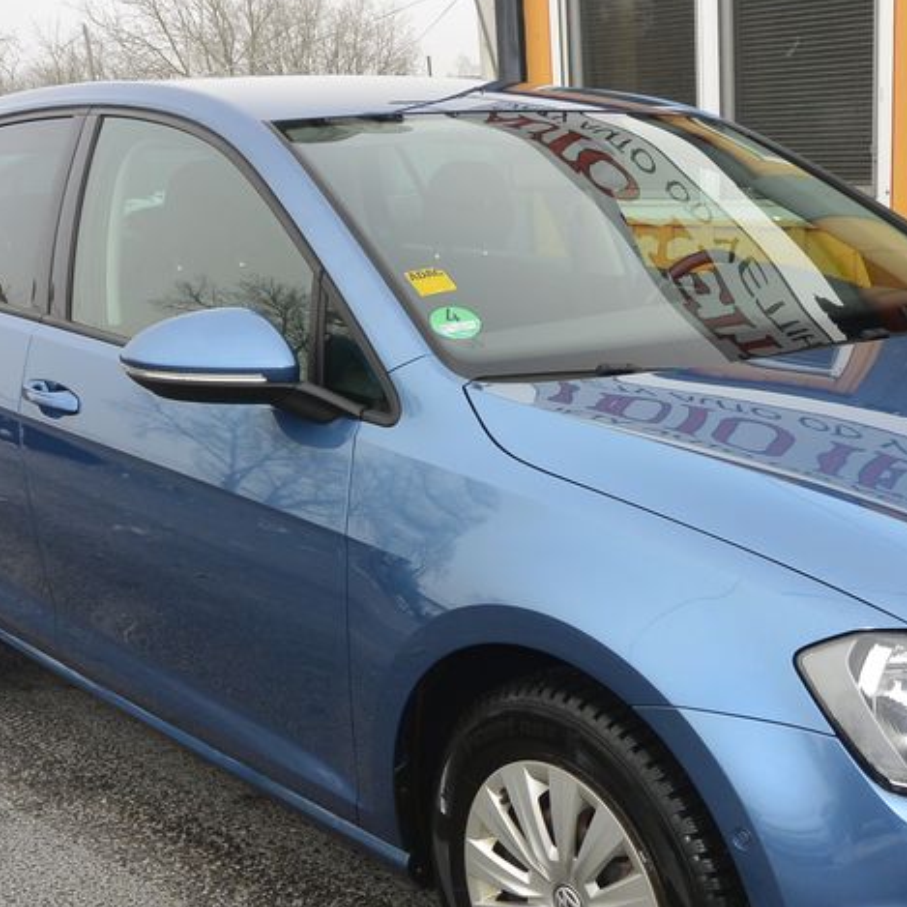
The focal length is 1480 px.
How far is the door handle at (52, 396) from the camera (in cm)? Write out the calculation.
Edge pixels: (24, 385), (79, 412)
Physical size ≈ 11.0 cm
Apparent size = √((79 − 24)² + (412 − 385)²) = 61 px
Distance from the camera = focal length × physical size / apparent size = 1480 × 11.0 / 61 = 266.9 cm
